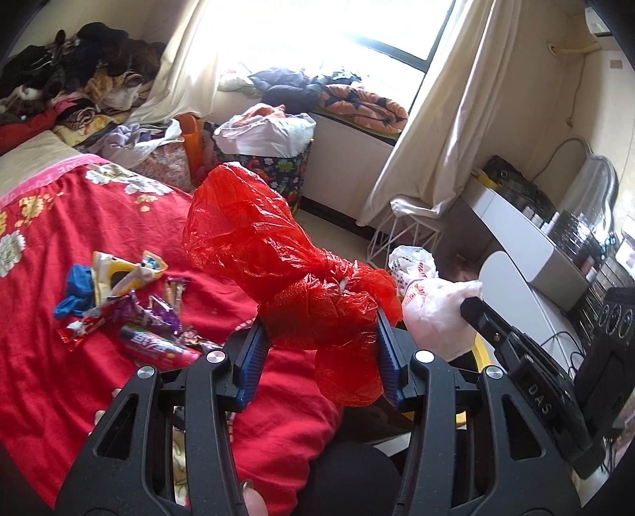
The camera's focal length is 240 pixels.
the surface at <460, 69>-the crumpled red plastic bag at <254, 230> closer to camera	The crumpled red plastic bag at <254, 230>
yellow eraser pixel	Yellow eraser not found
